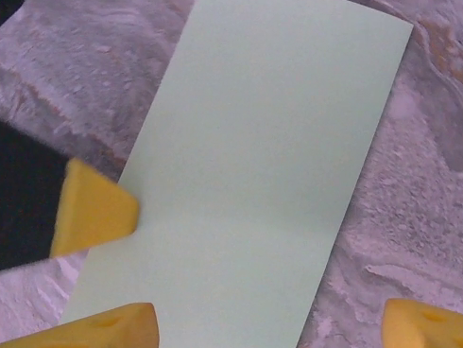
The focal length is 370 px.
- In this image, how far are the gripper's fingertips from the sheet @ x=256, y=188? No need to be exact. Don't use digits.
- ninety-six millimetres
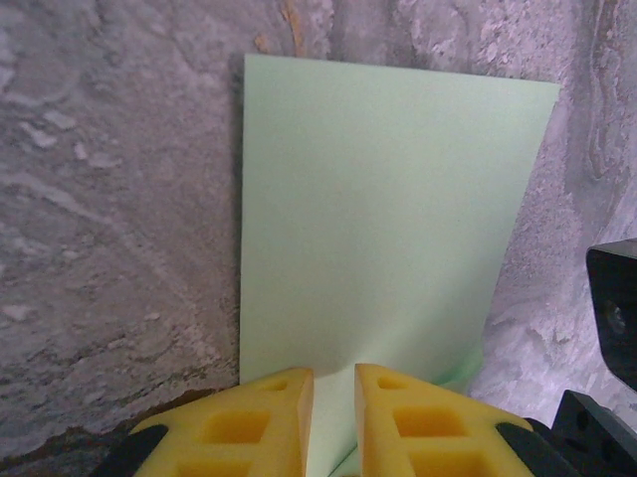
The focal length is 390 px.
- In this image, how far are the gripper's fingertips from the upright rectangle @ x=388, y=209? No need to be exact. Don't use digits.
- forty-four millimetres
